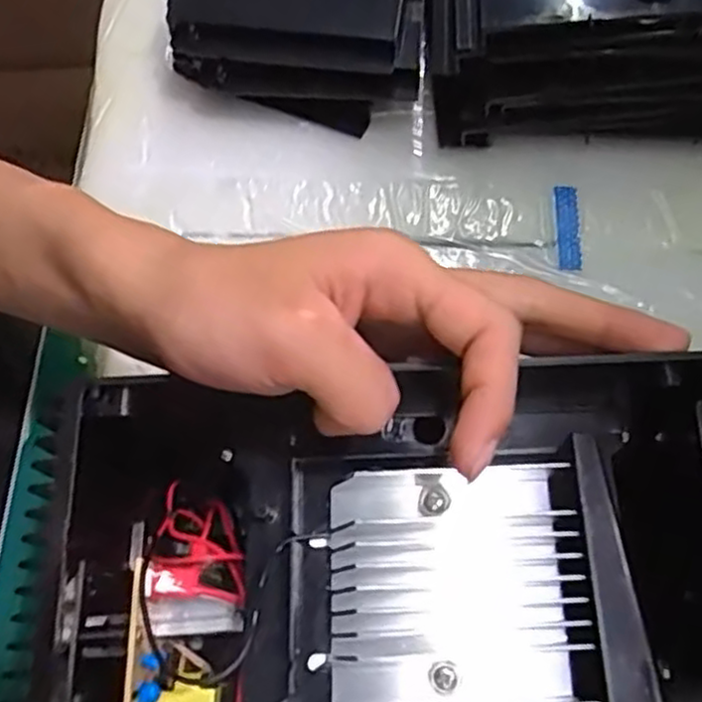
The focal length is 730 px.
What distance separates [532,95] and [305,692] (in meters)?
0.287

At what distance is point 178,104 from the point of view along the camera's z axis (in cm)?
41.4

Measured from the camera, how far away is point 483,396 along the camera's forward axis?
0.613 feet

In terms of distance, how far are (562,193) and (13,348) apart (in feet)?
1.057

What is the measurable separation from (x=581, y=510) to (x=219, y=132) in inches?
11.55

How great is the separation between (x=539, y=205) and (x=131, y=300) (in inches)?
9.38

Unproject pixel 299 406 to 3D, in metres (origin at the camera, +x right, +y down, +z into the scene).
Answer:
(-0.016, 0.018, 0.240)

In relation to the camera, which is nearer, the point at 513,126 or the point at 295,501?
the point at 295,501

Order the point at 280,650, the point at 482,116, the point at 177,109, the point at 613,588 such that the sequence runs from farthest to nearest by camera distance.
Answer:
the point at 177,109
the point at 482,116
the point at 280,650
the point at 613,588

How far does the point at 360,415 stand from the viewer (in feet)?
0.654

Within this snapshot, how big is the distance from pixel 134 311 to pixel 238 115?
0.757 ft

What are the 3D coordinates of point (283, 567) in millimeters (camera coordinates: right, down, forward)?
(-20, 67, 231)

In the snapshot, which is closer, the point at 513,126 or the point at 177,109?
the point at 513,126

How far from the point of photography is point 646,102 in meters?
0.354

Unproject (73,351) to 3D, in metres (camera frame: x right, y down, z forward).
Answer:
(-0.136, 0.000, 0.372)

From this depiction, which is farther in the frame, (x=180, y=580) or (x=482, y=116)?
(x=482, y=116)

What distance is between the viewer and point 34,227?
246mm

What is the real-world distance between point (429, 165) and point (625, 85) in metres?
0.107

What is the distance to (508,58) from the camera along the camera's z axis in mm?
345

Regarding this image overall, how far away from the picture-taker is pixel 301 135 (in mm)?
402

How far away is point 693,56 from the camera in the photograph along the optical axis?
1.089 ft

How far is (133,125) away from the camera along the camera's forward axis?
40.5 centimetres

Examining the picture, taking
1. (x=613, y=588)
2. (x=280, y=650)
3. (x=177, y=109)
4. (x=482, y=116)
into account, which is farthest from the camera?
(x=177, y=109)
